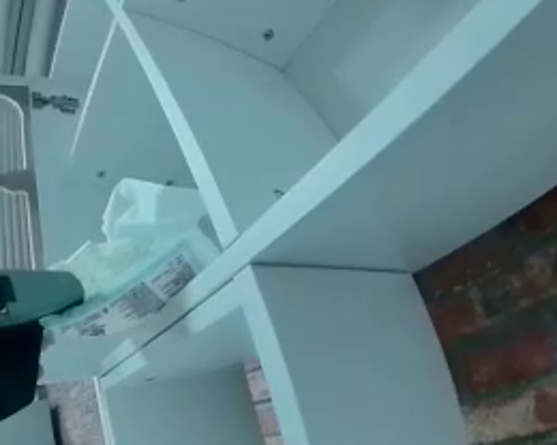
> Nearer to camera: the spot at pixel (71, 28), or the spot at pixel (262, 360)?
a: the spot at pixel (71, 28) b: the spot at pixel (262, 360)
b: the spot at pixel (262, 360)
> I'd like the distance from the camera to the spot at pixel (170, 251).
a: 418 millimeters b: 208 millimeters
b: 208 millimeters
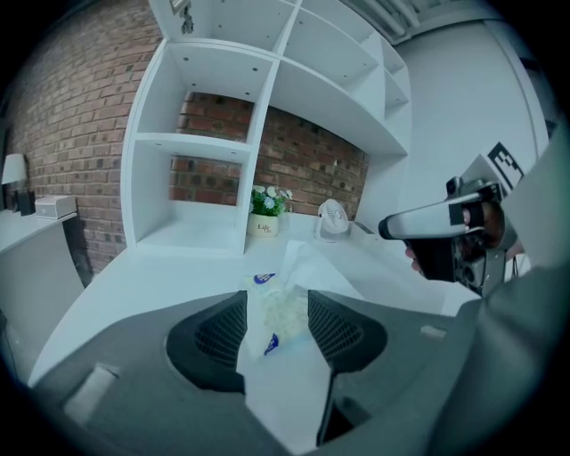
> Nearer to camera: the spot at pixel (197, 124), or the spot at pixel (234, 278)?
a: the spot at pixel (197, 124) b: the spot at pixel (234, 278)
b: the spot at pixel (234, 278)
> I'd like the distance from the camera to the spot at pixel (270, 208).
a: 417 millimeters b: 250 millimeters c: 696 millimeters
a: 417 millimeters
